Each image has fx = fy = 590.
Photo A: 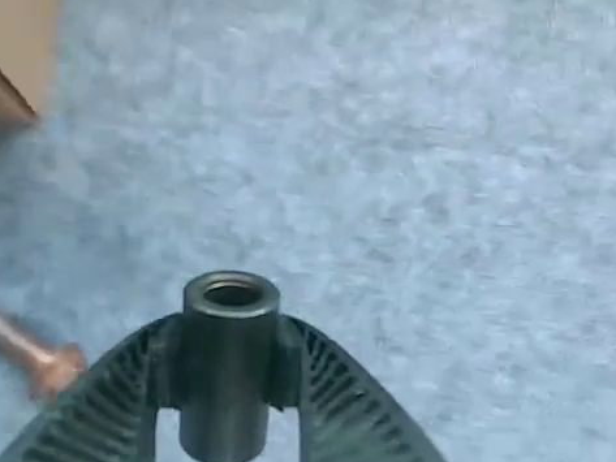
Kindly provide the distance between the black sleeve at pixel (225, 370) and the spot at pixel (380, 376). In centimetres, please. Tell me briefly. roughly 10.2 centimetres
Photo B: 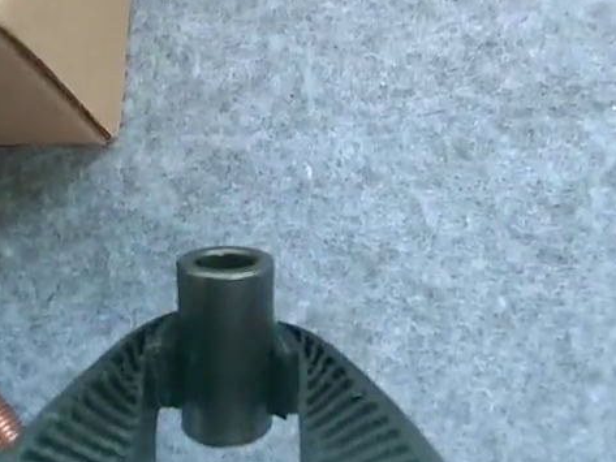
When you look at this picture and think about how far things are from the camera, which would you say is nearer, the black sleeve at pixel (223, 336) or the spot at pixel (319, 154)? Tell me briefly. The black sleeve at pixel (223, 336) is closest.
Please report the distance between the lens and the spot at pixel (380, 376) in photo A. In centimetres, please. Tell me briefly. Its depth is about 20.3 centimetres.
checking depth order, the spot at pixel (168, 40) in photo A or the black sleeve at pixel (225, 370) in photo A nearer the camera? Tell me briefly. The black sleeve at pixel (225, 370) in photo A.
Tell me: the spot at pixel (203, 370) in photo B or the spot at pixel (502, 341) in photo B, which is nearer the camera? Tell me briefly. Looks like the spot at pixel (203, 370) in photo B.
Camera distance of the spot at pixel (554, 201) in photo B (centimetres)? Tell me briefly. Estimated at 16.4 centimetres.
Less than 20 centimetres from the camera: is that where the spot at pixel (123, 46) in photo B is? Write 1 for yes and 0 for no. 1
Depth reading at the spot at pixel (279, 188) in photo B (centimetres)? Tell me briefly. The depth is 16.7 centimetres.
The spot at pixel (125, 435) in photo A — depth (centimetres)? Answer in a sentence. The camera is 9.0 centimetres from the spot at pixel (125, 435) in photo A.
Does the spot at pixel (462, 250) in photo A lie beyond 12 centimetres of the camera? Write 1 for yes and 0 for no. 1
